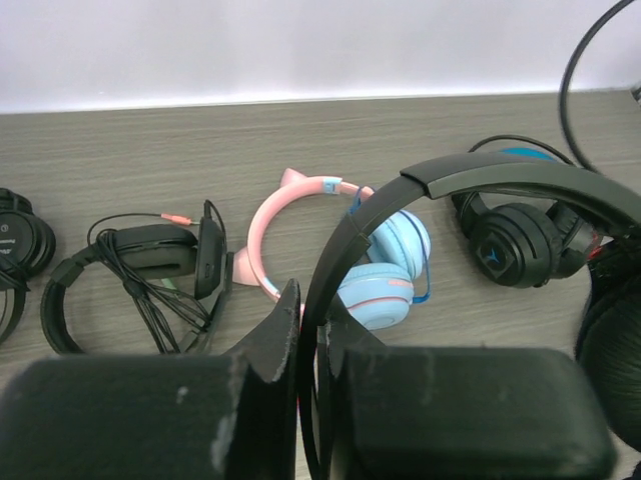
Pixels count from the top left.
The distance between the lens and pixel <264, 32> is 48 cm.
Comparing how far pixel <607, 358> and pixel <291, 55> are from the camera, the nearer is pixel <607, 358>.
The estimated depth of pixel <566, 255> from the camera is 43 cm.
From where the picture was taken, pixel <482, 215> is about 46 cm away.
Along the camera's viewing axis, pixel <140, 353> is 41 cm out.
